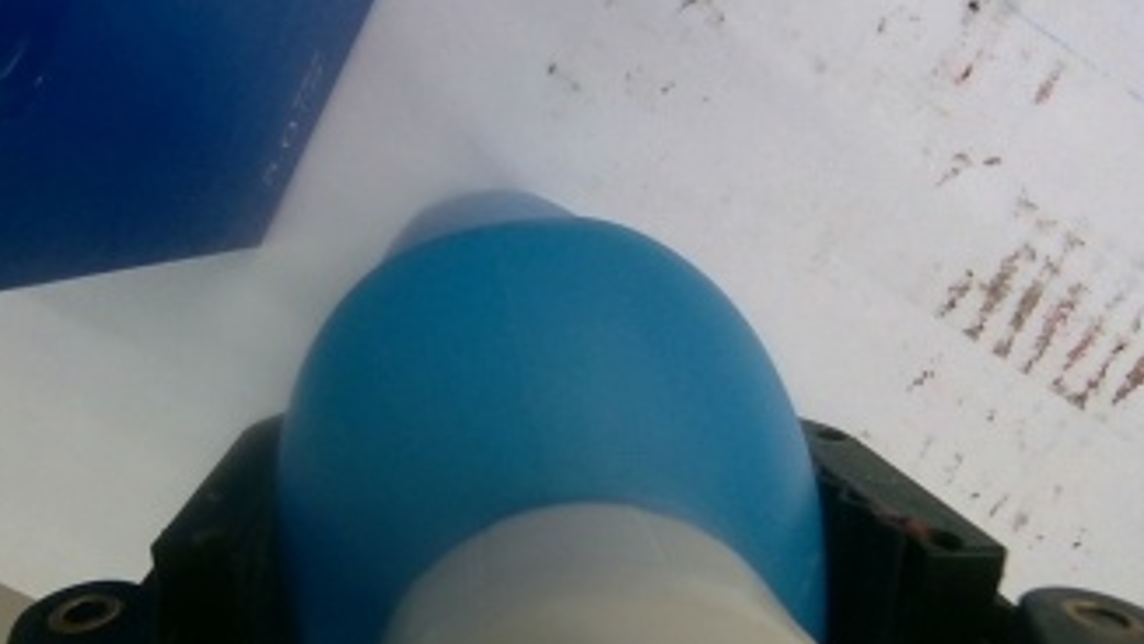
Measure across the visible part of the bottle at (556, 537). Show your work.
Actual size: about 6.0 cm
Edge pixels: (291, 596), (814, 481)
Size in the image = sqrt((814 - 291)^2 + (596 - 481)^2) = 535 px
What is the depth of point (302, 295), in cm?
22.5
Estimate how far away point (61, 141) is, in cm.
8.8
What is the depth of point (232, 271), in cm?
22.3
